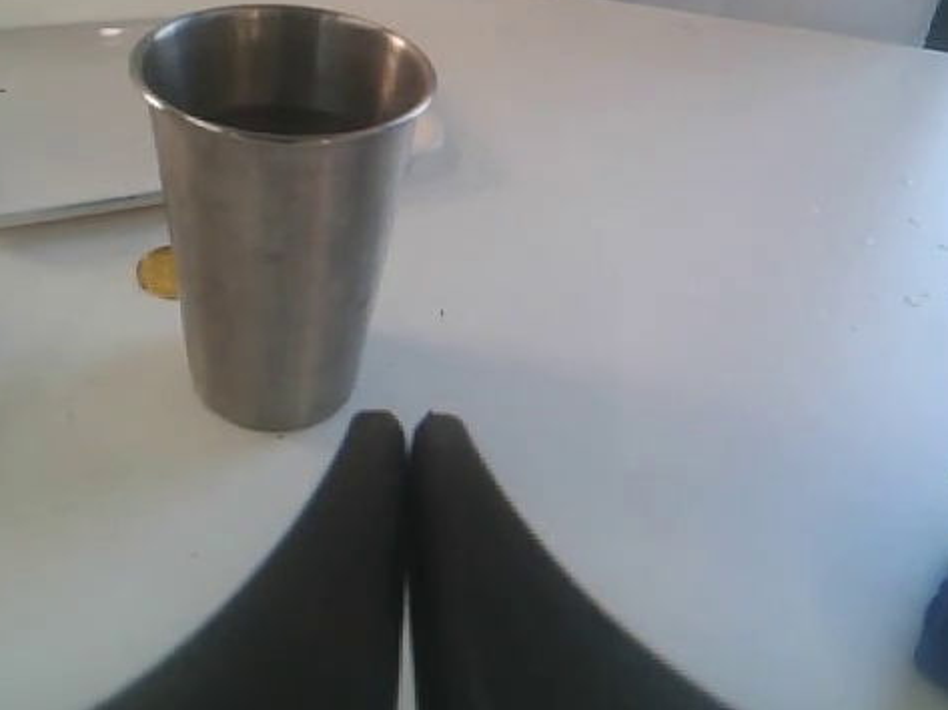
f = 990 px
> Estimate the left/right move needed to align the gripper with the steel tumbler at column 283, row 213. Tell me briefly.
Looks like 3.1 cm left.
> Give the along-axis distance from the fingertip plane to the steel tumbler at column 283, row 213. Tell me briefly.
Approximately 15.4 cm.
